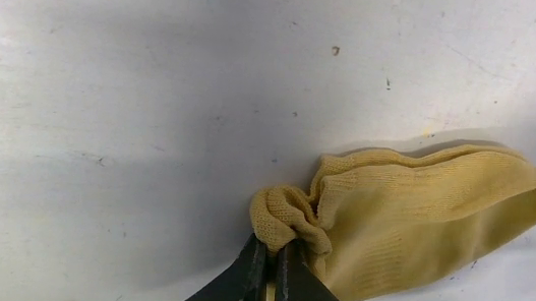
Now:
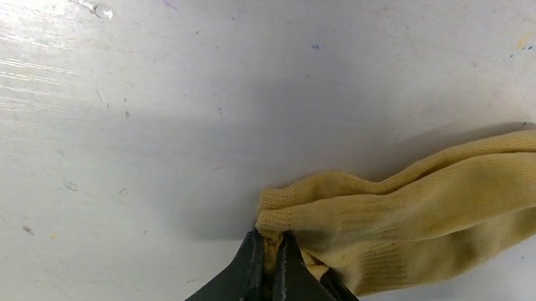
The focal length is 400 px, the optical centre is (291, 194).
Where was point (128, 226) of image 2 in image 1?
out of view
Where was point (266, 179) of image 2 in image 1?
hidden
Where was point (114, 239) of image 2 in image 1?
out of view
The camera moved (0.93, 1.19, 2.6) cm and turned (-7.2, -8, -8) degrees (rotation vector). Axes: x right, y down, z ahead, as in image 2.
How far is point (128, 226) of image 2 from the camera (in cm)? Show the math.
Match in image 1: out of view, so can't triangulate
Depth by eye ~ 13.6 cm
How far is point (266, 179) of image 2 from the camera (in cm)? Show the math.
Match in image 1: hidden, so can't triangulate
Depth by eye ~ 13.6 cm
